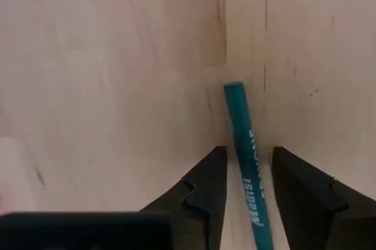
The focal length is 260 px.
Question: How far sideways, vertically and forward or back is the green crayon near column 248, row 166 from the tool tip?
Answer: 0.3 centimetres left, 0.1 centimetres down and 0.6 centimetres back to get there.

